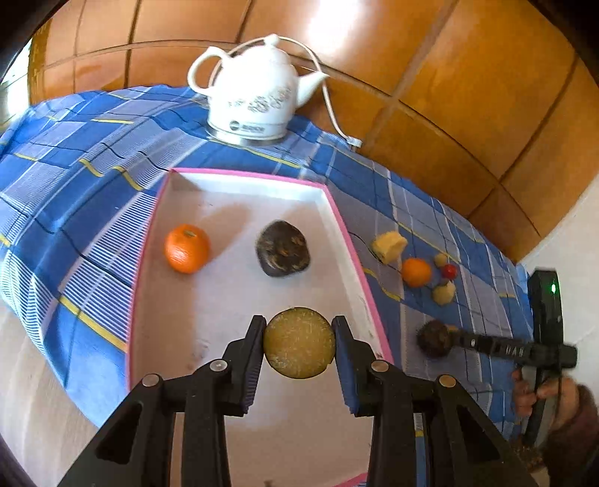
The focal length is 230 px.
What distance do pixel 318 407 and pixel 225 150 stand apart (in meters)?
0.35

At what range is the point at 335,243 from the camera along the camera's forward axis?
24.7cm

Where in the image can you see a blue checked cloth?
(75, 176)

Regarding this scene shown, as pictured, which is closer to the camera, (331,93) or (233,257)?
(233,257)

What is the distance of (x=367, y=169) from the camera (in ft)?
1.43

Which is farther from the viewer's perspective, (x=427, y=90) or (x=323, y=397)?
(x=427, y=90)

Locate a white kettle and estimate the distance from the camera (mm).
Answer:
(255, 101), 280 mm

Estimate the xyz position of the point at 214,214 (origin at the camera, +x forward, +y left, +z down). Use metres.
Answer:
(0.227, 0.087, -0.049)

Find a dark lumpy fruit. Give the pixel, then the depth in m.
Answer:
(283, 253), 0.195 m

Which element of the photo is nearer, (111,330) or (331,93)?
(111,330)

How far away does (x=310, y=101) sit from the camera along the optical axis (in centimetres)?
43.6

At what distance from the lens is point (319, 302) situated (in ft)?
0.68

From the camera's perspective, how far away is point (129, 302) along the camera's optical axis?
0.15 metres

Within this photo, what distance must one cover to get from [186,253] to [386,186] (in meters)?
0.40

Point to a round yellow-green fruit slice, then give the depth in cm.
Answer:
(298, 343), 9.7 cm

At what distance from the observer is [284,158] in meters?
0.33

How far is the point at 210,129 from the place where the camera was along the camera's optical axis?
13.02 inches

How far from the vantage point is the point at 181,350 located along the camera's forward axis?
5.63 inches

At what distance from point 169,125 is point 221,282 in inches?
13.02

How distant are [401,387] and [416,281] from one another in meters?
0.22

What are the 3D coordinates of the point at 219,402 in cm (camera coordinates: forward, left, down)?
(6.0, 2.5, 4.5)

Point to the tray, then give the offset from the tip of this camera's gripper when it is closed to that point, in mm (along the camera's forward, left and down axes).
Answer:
[329,243], offset (124, -36, -54)
